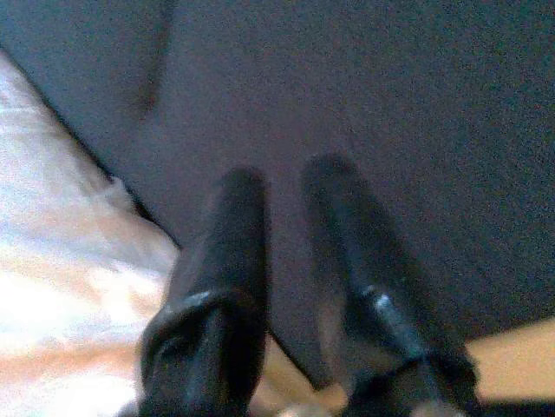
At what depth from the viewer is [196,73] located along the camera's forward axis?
0.789 ft

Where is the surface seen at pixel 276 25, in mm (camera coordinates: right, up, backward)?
(0, 100, -194)

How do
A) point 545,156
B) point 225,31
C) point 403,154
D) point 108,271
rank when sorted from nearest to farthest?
point 545,156 → point 403,154 → point 225,31 → point 108,271

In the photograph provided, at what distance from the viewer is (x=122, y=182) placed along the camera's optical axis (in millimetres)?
341

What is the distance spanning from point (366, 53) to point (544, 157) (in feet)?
0.30

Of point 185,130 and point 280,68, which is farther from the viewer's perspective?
point 185,130

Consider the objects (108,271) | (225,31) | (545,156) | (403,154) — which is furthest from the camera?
(108,271)

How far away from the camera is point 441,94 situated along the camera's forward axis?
158mm

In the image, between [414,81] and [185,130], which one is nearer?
[414,81]

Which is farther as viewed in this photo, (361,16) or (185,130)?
(185,130)

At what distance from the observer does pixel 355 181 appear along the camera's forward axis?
0.08 m

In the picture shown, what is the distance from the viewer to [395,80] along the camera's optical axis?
0.17 m

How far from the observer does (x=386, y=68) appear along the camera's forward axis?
0.17m

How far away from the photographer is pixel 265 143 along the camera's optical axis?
0.23 m

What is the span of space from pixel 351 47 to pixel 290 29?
3.8 cm

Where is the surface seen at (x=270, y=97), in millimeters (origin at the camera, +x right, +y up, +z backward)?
(-3, 66, -214)

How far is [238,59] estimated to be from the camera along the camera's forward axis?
21.7cm

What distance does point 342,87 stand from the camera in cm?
18.5

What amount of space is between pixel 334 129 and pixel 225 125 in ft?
0.27

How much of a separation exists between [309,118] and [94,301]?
18.4cm

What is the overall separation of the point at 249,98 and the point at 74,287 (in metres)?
0.17

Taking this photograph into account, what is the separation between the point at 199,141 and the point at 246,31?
8.8cm

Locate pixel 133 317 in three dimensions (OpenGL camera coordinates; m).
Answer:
(-0.095, -0.075, -0.234)
